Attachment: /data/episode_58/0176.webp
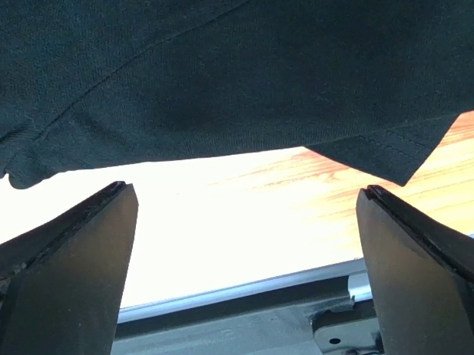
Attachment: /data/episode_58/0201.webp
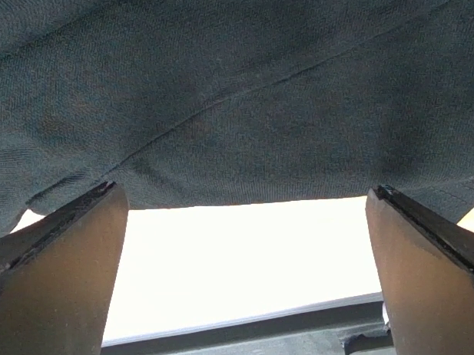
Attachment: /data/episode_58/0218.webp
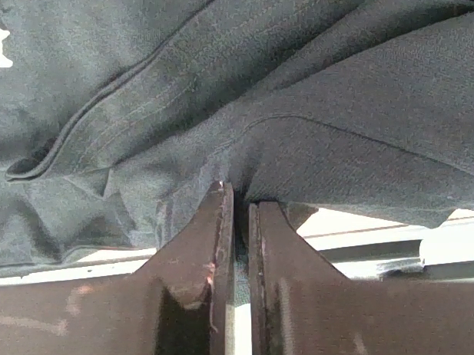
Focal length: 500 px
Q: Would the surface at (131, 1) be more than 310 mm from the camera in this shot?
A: No.
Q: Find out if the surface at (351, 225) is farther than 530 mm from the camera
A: No.
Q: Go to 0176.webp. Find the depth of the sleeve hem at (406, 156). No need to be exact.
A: Close to 187 mm.
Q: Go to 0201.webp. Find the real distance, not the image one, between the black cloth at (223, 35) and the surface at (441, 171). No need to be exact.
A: ~81 mm
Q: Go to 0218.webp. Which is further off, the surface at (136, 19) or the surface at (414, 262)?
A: The surface at (414, 262) is further away.
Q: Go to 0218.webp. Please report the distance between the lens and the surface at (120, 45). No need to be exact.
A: Depth: 203 mm.
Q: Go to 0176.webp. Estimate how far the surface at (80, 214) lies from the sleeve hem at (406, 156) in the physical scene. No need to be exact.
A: Approximately 124 mm.
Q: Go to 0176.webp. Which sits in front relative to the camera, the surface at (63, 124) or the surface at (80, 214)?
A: The surface at (80, 214), by the look of it.
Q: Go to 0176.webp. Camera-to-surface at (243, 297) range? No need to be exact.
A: Its depth is about 265 mm.
